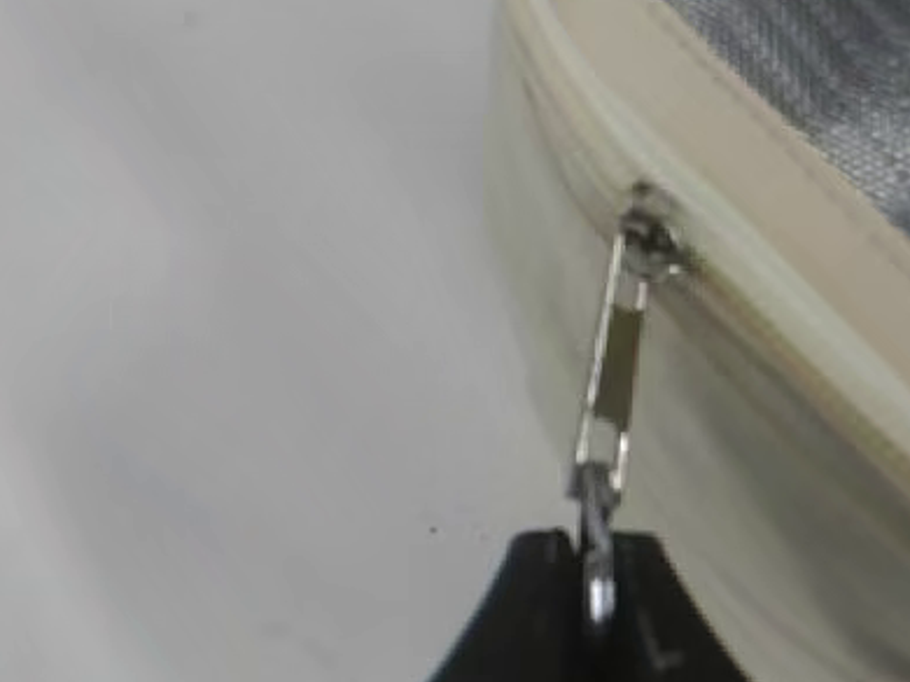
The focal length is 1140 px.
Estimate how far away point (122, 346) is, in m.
0.28
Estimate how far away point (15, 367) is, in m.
0.28
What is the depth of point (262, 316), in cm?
27.9
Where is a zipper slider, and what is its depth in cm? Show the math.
Location: (647, 255)
Edge pixels: (583, 589), (660, 194)
Apparent size = √((660 - 583)² + (589 - 194)²) = 402 px
Real size ≈ 4.1 cm
Depth = focal length · real size / apparent size = 1140 · 4.1 / 402 = 11.6 cm
